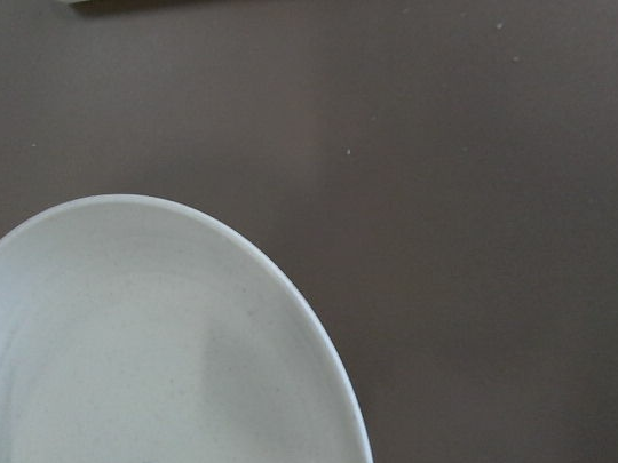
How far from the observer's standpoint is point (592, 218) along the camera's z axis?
8.05 inches

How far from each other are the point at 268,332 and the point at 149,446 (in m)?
0.07

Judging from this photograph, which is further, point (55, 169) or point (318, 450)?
point (55, 169)

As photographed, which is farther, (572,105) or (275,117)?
(275,117)

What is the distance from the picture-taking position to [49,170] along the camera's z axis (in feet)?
1.11

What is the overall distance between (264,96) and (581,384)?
19.8 centimetres

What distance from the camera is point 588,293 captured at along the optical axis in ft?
0.66

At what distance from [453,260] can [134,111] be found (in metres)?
0.21

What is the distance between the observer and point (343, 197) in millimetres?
251

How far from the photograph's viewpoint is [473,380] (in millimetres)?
214

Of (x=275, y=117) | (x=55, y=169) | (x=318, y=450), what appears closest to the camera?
(x=318, y=450)

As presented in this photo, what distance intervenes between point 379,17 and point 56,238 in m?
0.18

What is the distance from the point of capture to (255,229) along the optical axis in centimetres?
26.9

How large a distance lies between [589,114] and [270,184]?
0.484ft

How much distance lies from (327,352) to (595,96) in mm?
149

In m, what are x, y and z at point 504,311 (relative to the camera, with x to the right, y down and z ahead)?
(0.079, 0.032, 0.213)

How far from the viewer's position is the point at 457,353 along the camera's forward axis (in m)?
0.22

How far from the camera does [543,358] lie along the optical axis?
0.20 meters

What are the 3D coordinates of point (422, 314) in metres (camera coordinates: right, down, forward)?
(0.049, 0.036, 0.227)

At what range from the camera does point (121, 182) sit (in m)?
0.31

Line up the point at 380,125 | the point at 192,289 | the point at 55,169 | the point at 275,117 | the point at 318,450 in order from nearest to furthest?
the point at 318,450 < the point at 192,289 < the point at 380,125 < the point at 275,117 < the point at 55,169

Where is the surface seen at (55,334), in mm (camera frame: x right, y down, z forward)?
(-102, 42, 218)
